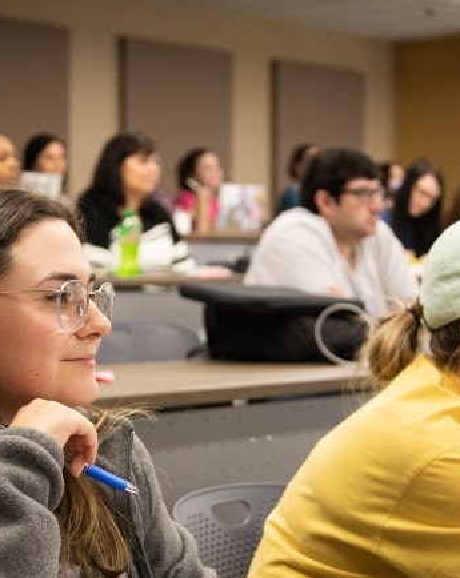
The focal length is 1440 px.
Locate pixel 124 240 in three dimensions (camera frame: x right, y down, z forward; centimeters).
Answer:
(-44, -20, 606)

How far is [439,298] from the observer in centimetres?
201

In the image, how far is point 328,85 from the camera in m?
13.7

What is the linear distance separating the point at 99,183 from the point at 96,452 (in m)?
5.48

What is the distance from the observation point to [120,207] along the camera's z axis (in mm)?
6914

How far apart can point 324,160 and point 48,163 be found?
3577 mm

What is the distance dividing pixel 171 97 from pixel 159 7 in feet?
2.40

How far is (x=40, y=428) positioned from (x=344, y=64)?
12.9 meters

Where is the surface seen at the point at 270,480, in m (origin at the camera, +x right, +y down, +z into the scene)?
(0.10, 0.47, 3.54)

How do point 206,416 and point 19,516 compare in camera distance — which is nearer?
point 19,516

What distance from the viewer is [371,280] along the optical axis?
5.20 m

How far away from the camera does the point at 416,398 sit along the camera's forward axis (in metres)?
1.90

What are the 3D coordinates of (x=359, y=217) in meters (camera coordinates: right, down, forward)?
(0.45, -0.25, 5.09)

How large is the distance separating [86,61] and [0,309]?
1007 cm

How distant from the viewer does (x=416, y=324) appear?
6.98 feet

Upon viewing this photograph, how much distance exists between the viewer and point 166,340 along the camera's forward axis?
421 cm

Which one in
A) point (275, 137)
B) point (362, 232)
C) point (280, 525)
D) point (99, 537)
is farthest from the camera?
point (275, 137)

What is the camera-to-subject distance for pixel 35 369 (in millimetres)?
1499

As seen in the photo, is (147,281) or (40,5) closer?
(147,281)

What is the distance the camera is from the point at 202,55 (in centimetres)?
1227

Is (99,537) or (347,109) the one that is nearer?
(99,537)

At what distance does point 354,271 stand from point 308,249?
325mm

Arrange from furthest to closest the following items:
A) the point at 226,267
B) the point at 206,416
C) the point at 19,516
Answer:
the point at 226,267
the point at 206,416
the point at 19,516
